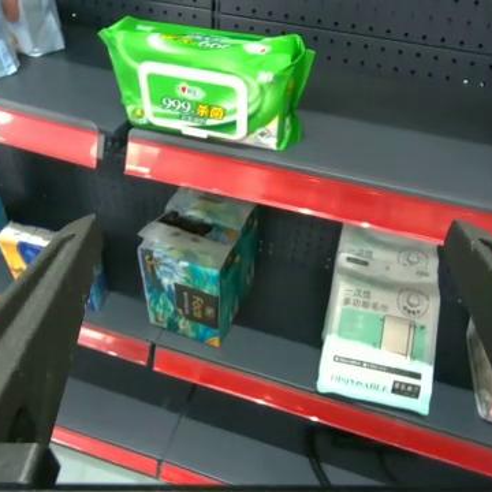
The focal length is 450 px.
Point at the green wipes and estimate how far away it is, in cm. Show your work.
Position in the image: (207, 79)
Endpoints: (115, 74), (302, 94)
Span in pixels = √((302 - 115)² + (94 - 74)²) = 188 px
Actual span ≈ 18.9 cm
Distance = focal length × actual span / span in pixels = 450 × 18.9 / 188 = 45.2 cm
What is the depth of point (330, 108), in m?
0.56
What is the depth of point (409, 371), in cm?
68.4
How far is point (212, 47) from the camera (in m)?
0.42
